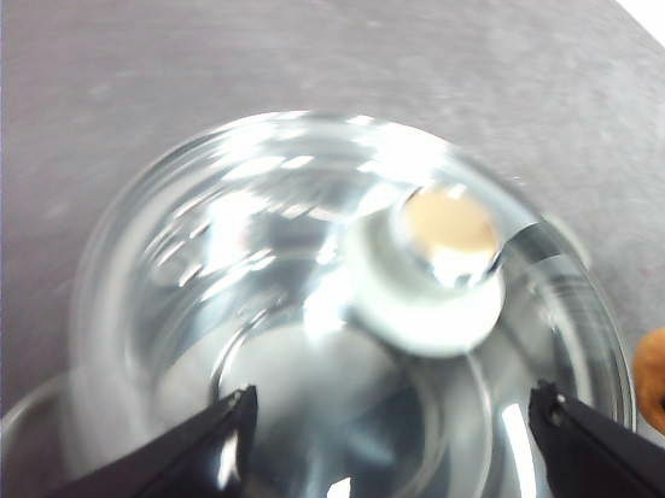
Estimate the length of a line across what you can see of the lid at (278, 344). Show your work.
True span ≈ 24.4 cm
Edge pixels: (74, 344), (619, 346)
Span in the image = √((619 − 74)² + (346 − 344)²) = 545 px
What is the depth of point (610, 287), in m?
0.519
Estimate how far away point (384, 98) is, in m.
0.562
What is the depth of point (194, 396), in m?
0.288
